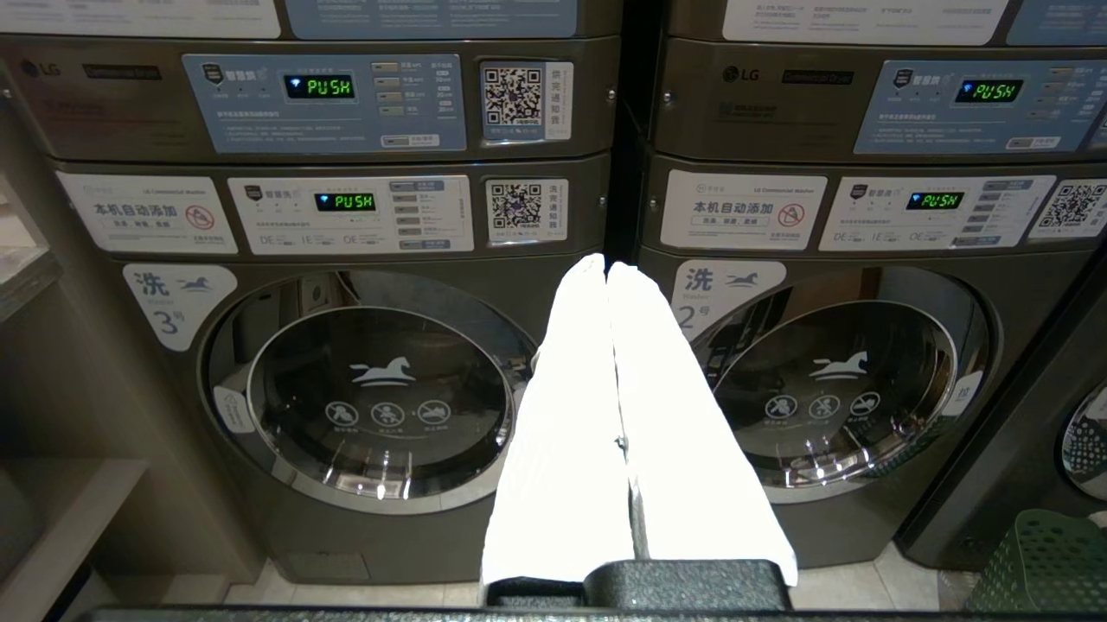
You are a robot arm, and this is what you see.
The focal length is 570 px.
1. If I put my fingers on the right side of the QR sticker at (x=1070, y=218), from the camera's view, are they between the QR sticker at (x=1070, y=218) and the instruction sticker at (x=148, y=212)? Answer in JSON.
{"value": "no"}
2. From the camera's angle, does the instruction sticker at (x=148, y=212) head right if it's pushed at the QR sticker at (x=1070, y=218)? Answer in JSON.
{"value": "yes"}
3. To get the green laundry basket at (x=1047, y=564) out of the picture by the longest sideways route, do I slide it right or left? Answer in JSON.
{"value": "left"}
